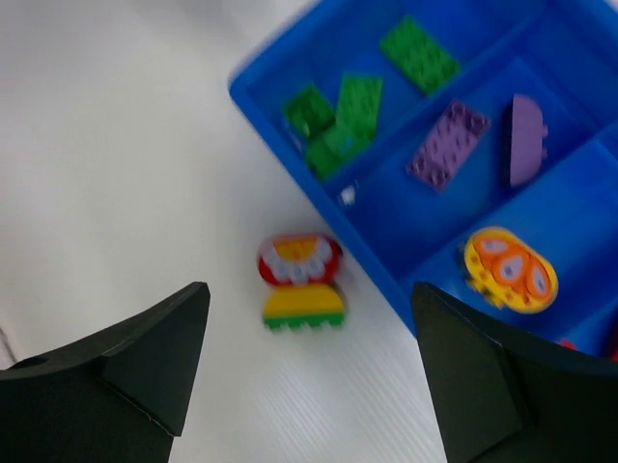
viewer distance to the tray at pixel (x=290, y=57) (cm):
25.4
front-most of the point at (x=60, y=159), the point at (x=486, y=77):
point at (x=486, y=77)
the point at (x=200, y=317) distance to camera (cm):
13.8
greater camera distance (the point at (x=547, y=185), the point at (x=97, y=317)):
point at (x=97, y=317)
depth gap the point at (x=206, y=104) vs the point at (x=530, y=259) (cm):
9.5
